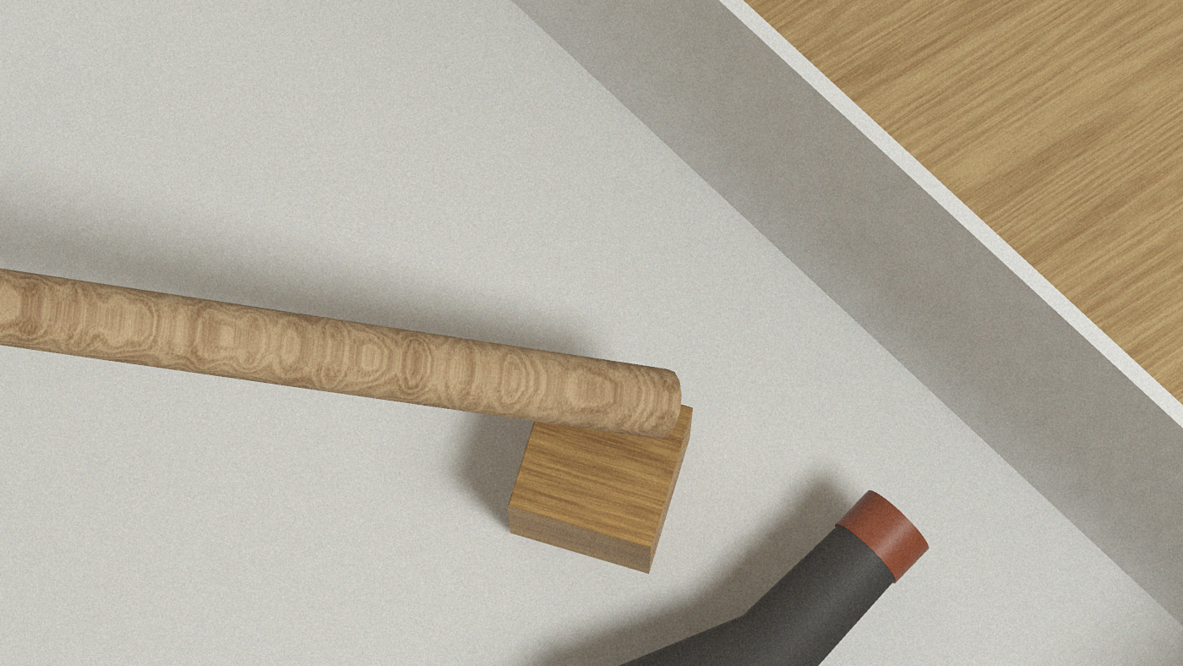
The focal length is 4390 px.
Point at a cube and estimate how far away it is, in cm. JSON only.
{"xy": [598, 490], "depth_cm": 155.0}
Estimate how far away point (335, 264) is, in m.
1.623
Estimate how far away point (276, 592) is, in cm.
159.5
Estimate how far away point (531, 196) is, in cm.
162.9
